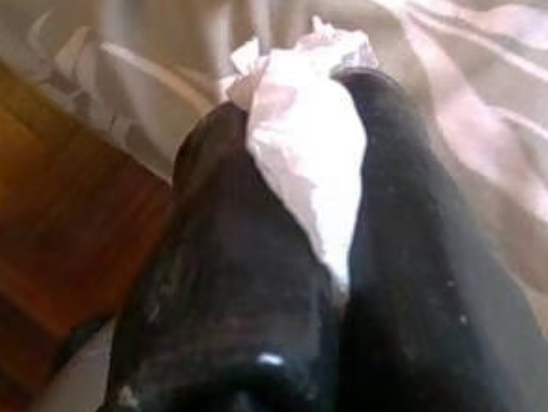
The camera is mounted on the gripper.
**Distance of point (21, 244) from the lens?
1. 1290 millimeters
2. 2430 millimeters
3. 685 millimeters
4. 364 millimeters**
3

**Is point (317, 182) or point (457, 137) the nearer one?
1. point (457, 137)
2. point (317, 182)**
2

**depth of point (86, 199) relative to point (40, 19), how much more
1. 983 millimeters
2. 415 millimeters
3. 639 millimeters**
2

**In this picture, how far from the camera is point (212, 27)?
1. 244 millimeters
2. 127 millimeters
3. 470 millimeters**
1

